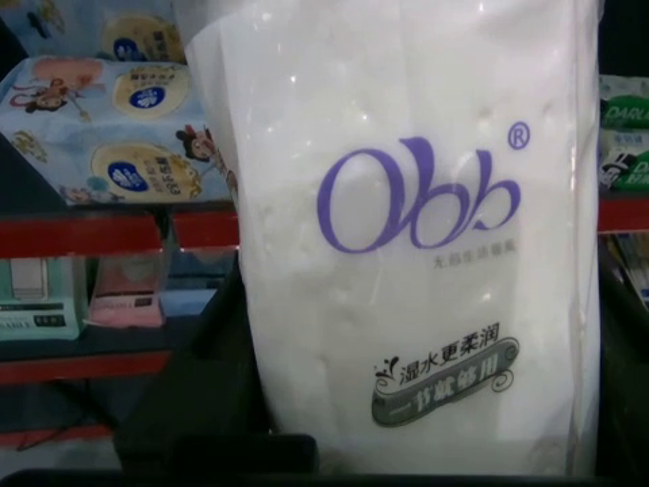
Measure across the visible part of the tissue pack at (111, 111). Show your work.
True size ≈ 11.0 cm
Edge pixels: (111, 62), (111, 202)
Apparent size = 202 - 62 = 140 px
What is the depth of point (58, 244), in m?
0.392
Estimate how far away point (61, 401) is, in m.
1.028
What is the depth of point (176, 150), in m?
0.325
